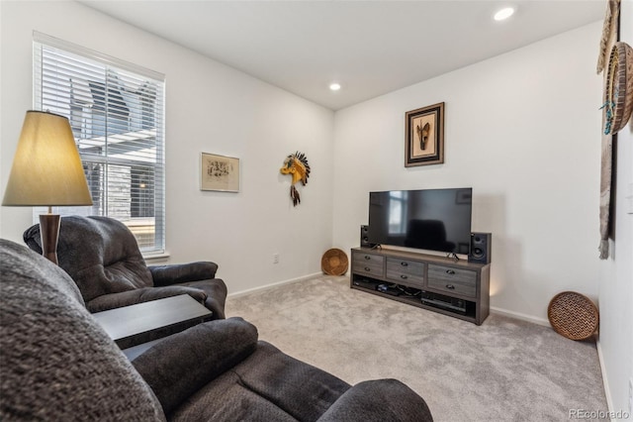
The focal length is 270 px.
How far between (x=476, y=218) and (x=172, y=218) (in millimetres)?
3175

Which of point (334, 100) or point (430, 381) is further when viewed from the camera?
point (334, 100)

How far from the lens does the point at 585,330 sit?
211 cm

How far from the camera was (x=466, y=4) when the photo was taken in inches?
81.7

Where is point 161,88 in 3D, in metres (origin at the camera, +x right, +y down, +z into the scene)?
(-1.50, -1.18, 2.58)

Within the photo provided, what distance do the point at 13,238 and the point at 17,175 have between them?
3.77 feet

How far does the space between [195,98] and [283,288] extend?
242 centimetres

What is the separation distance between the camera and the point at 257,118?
10.9 feet

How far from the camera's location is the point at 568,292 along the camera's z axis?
224 centimetres

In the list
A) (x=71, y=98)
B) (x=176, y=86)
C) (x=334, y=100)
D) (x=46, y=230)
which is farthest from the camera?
(x=334, y=100)

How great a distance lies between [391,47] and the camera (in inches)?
104

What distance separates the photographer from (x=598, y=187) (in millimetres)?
2234

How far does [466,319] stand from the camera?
253 centimetres

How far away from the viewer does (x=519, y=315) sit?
261 cm

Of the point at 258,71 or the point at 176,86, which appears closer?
the point at 176,86

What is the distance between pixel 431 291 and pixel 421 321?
0.41 meters

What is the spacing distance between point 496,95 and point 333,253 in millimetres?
2829

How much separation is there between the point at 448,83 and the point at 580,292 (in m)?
2.45

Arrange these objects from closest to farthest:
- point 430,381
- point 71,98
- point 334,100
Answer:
point 430,381
point 71,98
point 334,100

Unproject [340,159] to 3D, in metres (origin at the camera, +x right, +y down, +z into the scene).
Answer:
(0.38, -0.81, 4.23)

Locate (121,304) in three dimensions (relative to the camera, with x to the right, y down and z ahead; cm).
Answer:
(-106, 51, 145)

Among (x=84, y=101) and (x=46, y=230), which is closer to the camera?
(x=46, y=230)

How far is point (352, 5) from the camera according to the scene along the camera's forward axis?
2.11 meters
